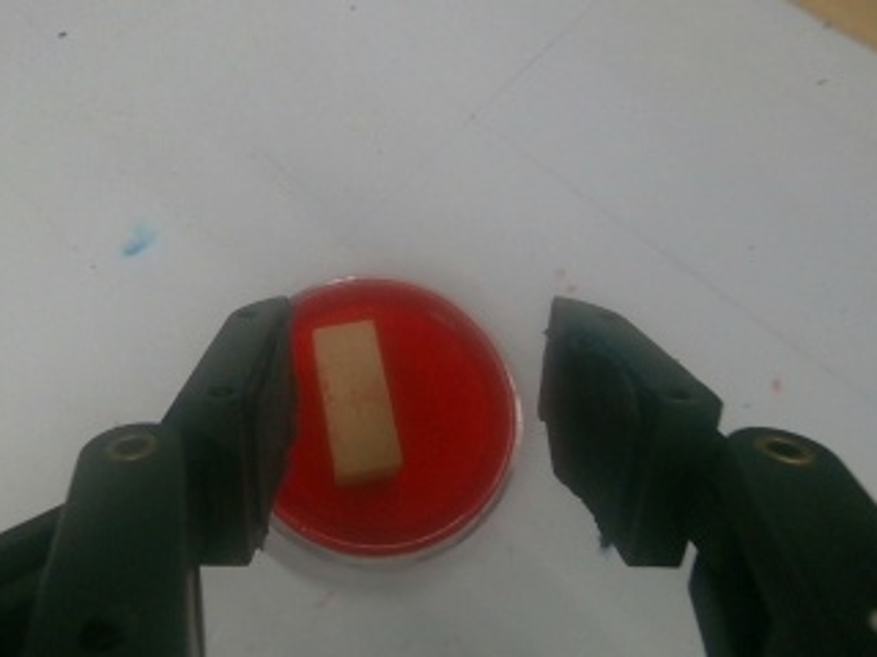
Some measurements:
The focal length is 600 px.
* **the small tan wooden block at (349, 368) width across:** 15mm
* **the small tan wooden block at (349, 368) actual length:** 38mm
